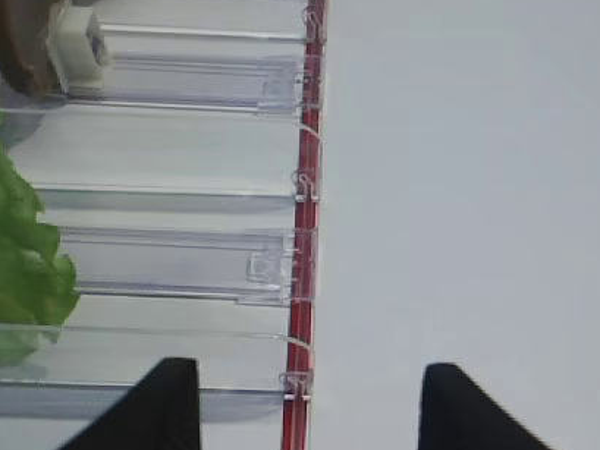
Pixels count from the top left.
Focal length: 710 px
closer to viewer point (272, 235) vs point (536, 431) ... point (536, 431)
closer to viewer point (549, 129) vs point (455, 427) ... point (455, 427)
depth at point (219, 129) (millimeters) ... 388
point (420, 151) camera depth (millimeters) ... 381
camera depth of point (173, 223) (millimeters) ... 354
